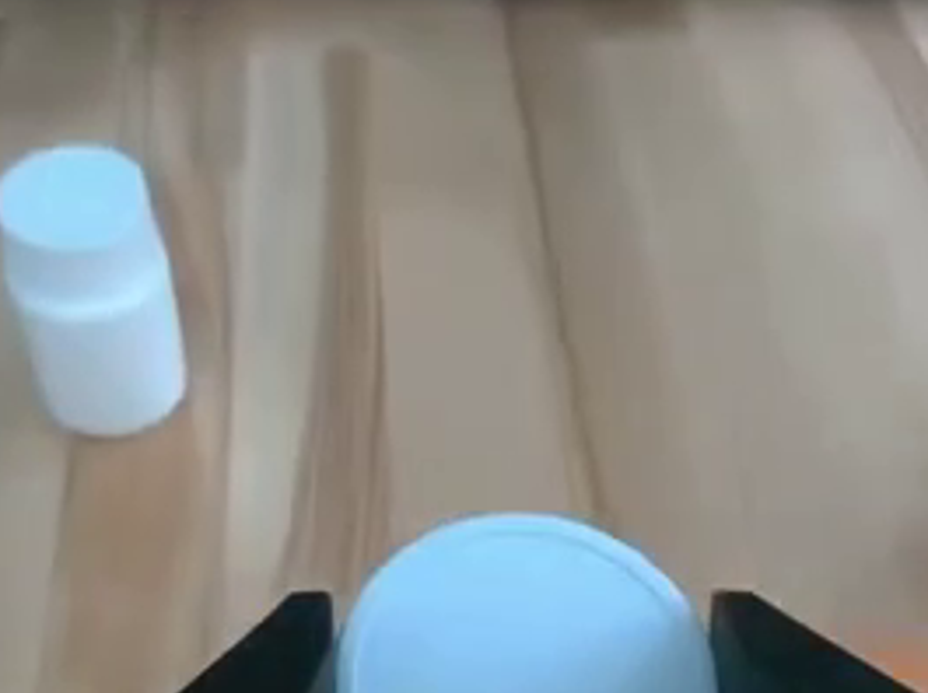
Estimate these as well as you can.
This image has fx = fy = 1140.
**Figure out the length of the white bottle near (82, 246).
A: 17.2 cm
B: 25.6 cm
C: 11.5 cm
D: 7.7 cm**
D: 7.7 cm

**Could you tell me the width of the white bottle near (82, 246)?
A: 3.8 cm
B: 7.4 cm**
A: 3.8 cm

**Which is at less depth: the white bottle near (82, 246) or the cap near (527, 684)?
A: the white bottle
B: the cap**
B: the cap

